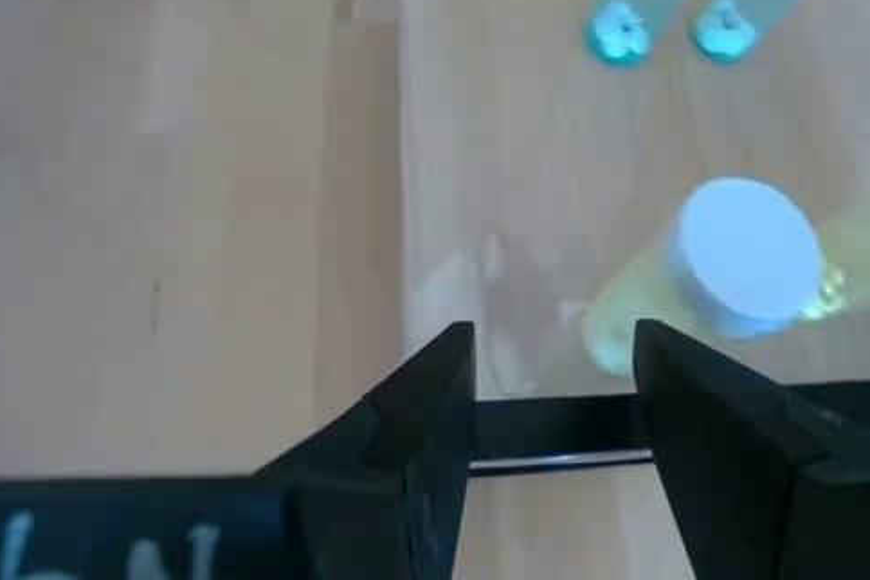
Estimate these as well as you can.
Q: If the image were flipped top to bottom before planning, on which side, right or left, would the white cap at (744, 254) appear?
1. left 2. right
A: 2.
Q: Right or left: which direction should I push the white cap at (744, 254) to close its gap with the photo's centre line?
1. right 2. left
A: 2.
